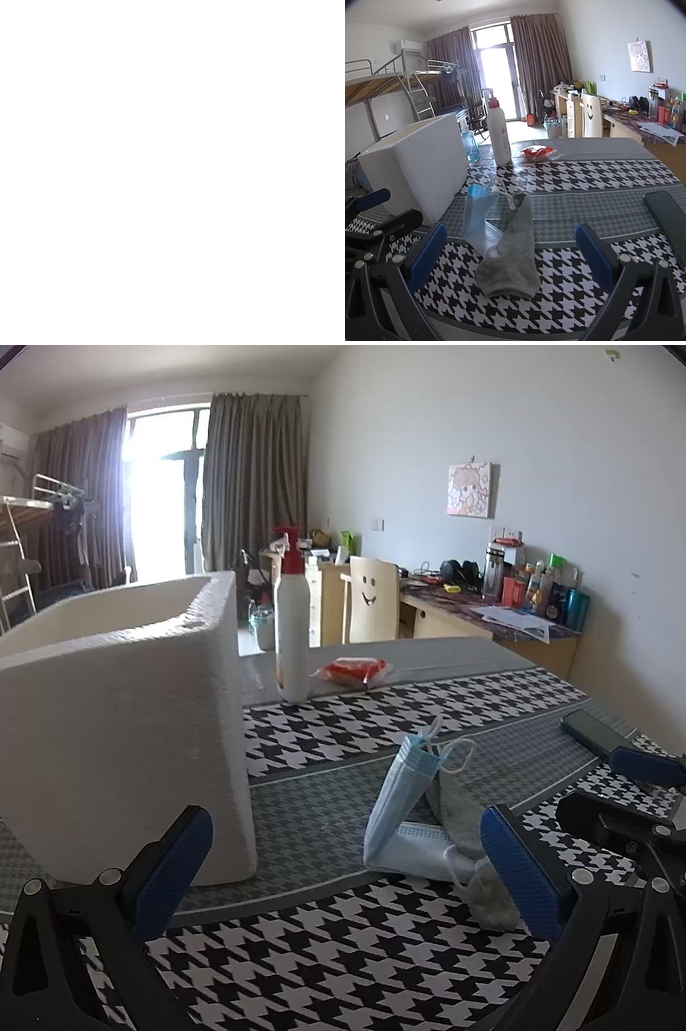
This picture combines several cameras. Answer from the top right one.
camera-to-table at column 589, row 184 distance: 0.30 m
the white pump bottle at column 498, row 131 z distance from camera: 0.37 m
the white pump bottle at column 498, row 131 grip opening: 0.04 m
